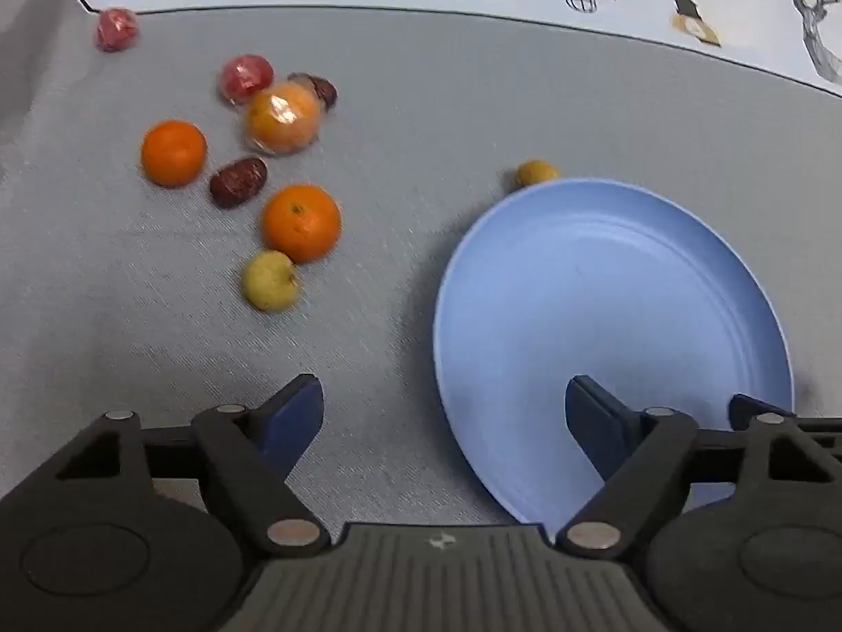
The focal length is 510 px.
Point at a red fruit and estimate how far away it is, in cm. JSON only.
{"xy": [117, 32], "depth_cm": 28.2}
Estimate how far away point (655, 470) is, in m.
0.074
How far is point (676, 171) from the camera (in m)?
0.332
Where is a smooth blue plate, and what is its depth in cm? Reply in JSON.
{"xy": [600, 280], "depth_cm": 26.7}
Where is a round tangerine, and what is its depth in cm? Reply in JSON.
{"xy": [299, 221], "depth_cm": 22.7}
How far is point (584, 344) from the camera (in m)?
0.248
